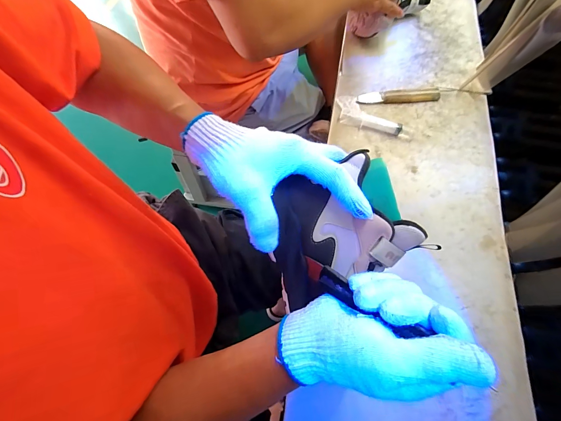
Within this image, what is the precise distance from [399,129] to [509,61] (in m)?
0.224

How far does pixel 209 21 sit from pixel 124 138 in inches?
20.06

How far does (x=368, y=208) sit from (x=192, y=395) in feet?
0.795

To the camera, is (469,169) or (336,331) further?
(469,169)

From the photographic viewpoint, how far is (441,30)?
0.692 meters

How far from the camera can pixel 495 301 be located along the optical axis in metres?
0.414

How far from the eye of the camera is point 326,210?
0.962 ft

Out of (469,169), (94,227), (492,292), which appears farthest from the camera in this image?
(469,169)

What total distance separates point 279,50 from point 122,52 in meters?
0.245

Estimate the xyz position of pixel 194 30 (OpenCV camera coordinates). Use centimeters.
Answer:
(-16.3, -33.9, 55.7)

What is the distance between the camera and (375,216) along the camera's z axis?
296 millimetres

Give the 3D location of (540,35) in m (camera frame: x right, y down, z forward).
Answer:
(0.420, -0.282, 0.477)

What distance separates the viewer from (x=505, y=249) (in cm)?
45.3

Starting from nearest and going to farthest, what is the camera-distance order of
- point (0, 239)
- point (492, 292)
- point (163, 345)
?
point (0, 239) → point (163, 345) → point (492, 292)

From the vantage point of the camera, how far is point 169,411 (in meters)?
0.275

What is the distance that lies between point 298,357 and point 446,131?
508mm

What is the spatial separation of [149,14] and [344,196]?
0.543m

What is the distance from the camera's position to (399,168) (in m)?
0.516

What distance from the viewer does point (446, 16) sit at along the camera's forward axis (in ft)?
2.337

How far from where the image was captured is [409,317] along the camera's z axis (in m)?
0.226

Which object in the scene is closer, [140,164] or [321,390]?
[321,390]

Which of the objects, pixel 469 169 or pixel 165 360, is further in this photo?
pixel 469 169

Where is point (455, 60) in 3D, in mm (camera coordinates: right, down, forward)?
(379, -326, 641)
